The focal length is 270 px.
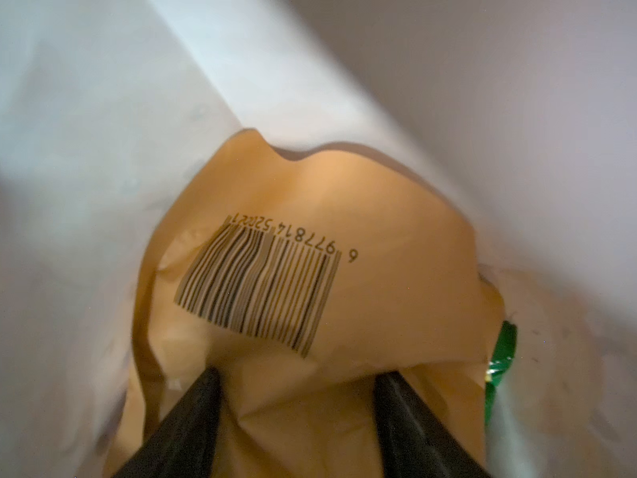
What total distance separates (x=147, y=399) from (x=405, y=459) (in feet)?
0.27

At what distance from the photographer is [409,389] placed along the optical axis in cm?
8.2

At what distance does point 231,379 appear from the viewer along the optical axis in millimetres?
85

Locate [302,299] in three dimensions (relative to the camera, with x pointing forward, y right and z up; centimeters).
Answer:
(8.7, -0.6, -1.8)

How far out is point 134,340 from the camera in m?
0.09

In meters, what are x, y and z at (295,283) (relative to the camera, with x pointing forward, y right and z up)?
(0.088, -0.008, -0.013)

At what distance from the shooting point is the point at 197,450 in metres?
0.07

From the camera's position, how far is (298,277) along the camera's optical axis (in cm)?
8.9

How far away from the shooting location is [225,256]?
93 millimetres

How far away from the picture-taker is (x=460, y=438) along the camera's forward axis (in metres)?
0.09

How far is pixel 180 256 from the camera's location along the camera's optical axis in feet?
0.33

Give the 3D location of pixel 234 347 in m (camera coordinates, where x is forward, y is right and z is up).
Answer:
(0.086, -0.027, -0.032)

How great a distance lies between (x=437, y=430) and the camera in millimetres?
68
